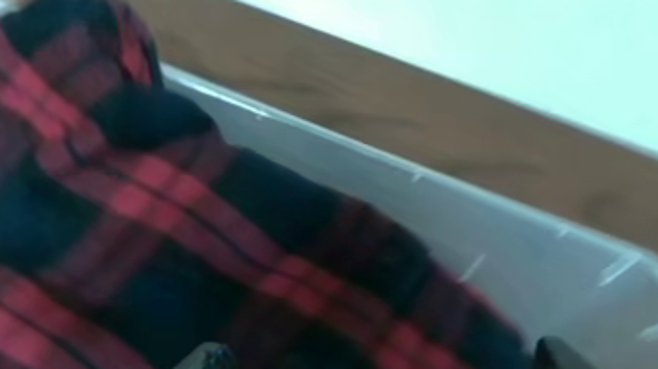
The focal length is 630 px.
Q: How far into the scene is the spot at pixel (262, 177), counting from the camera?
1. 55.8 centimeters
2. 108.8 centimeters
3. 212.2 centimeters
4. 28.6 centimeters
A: 4
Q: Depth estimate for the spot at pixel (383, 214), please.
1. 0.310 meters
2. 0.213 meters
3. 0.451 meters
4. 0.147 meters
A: 1
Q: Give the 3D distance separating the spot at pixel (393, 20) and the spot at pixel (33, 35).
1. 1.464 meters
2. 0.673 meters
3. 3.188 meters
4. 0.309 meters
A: 4
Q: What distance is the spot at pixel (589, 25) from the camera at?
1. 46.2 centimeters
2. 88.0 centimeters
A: 1
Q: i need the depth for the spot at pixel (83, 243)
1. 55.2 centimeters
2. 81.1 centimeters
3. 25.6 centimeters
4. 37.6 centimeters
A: 3
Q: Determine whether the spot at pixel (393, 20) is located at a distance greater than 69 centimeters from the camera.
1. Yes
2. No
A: 2
